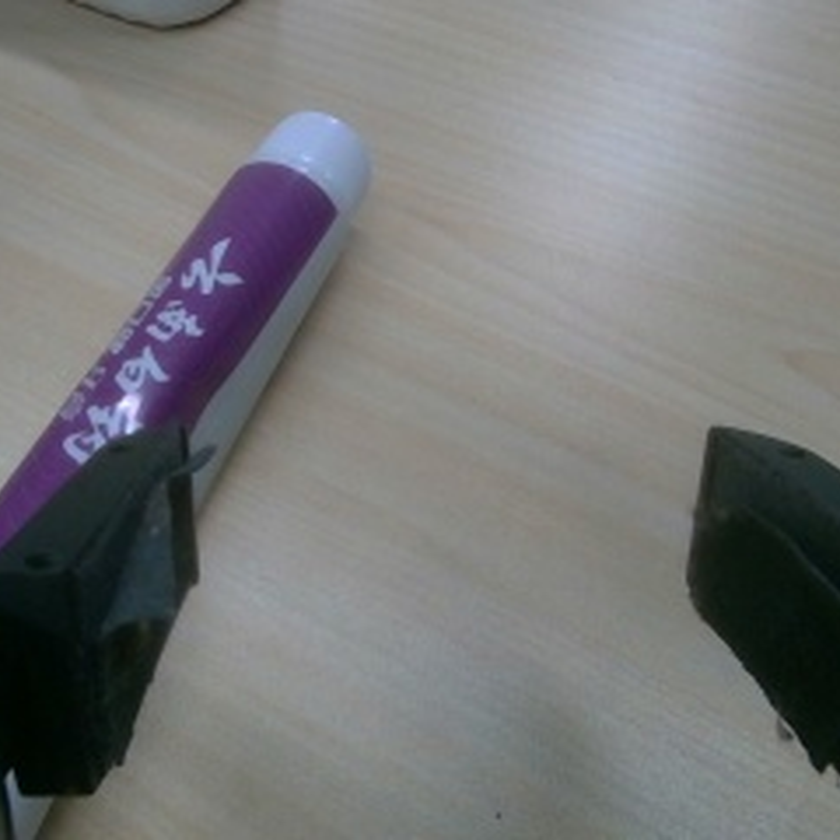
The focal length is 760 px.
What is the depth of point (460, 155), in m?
0.221
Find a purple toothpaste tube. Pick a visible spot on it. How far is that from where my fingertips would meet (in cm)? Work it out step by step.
Where the fingertips would meet: pixel (433, 464), depth ≈ 11.2 cm
Purple toothpaste tube: pixel (180, 372), depth ≈ 13.6 cm
Ahead = object depth − fingertip depth = 13.6 − 11.2 = 2.4 cm
Right of the fingertips ≈ -4.3 cm
Down from the fingertips ≈ -1.5 cm
Distance = √(ahead² + right² + down²) = √(2.4² + (-4.3)² + (-1.5)²) = 5.1 cm
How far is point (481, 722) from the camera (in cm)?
13.1
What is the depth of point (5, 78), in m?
0.237
